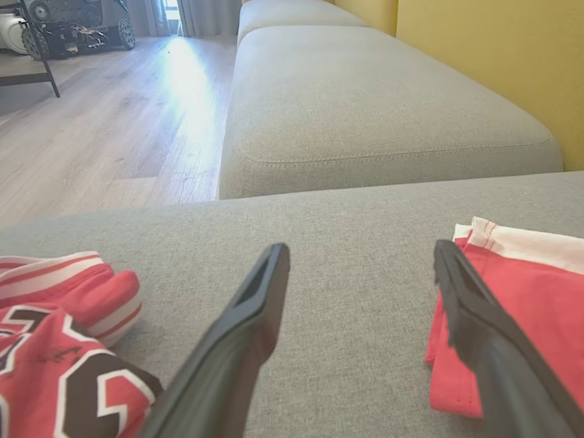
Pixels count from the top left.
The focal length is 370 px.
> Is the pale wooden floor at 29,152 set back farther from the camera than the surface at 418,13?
Yes.
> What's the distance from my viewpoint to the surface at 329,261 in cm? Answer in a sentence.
The depth is 27.0 cm.
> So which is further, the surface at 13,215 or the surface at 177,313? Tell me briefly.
The surface at 13,215, by depth.
